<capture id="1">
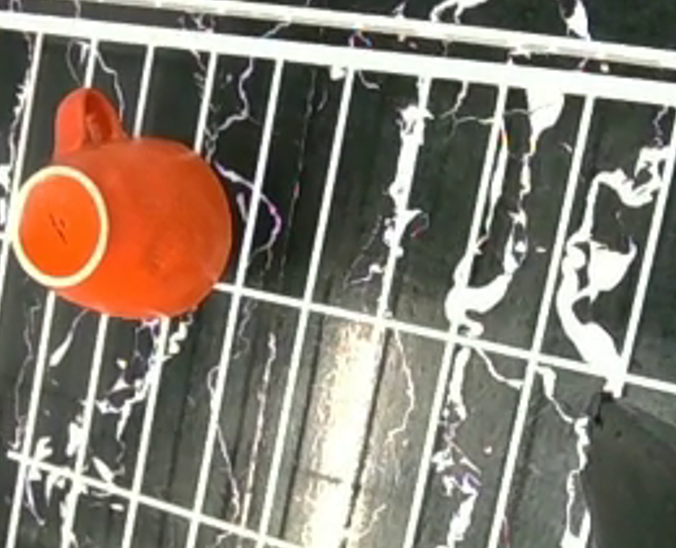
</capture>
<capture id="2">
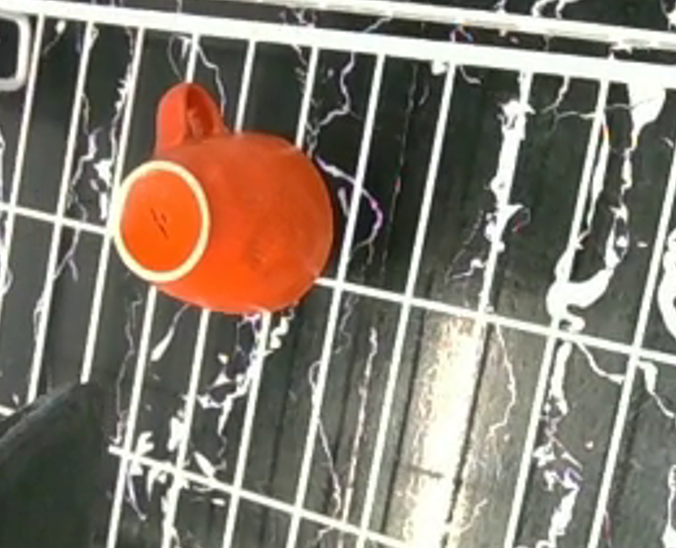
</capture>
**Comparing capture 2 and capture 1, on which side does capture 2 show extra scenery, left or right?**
left

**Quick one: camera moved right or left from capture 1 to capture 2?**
left

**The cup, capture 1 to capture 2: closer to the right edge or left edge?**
right edge

